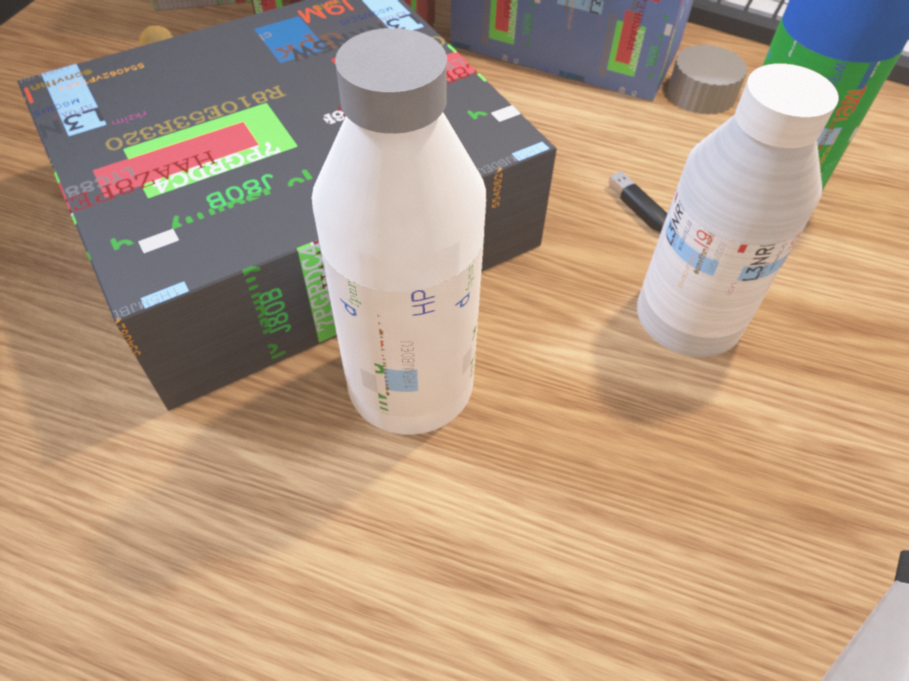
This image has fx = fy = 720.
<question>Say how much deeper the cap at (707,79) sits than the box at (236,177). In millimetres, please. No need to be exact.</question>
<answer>The distance from the camera to the cap at (707,79) minus the distance to the box at (236,177) comes out to 121 mm.</answer>
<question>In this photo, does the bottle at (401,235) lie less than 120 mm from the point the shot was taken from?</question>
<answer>Nope.</answer>
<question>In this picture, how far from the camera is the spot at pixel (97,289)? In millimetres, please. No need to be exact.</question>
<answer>The spot at pixel (97,289) is at a depth of 349 mm.</answer>
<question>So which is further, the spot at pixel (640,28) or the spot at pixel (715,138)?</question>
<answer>Comparing the spot at pixel (715,138) and the spot at pixel (640,28), the more distant object is the spot at pixel (640,28).</answer>
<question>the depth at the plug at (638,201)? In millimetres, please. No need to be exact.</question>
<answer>The plug at (638,201) has a depth from the camera of 379 mm.</answer>
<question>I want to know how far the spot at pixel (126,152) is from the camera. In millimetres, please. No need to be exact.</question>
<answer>The camera sees the spot at pixel (126,152) at a depth of 313 mm.</answer>
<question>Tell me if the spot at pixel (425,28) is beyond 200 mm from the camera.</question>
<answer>Yep.</answer>
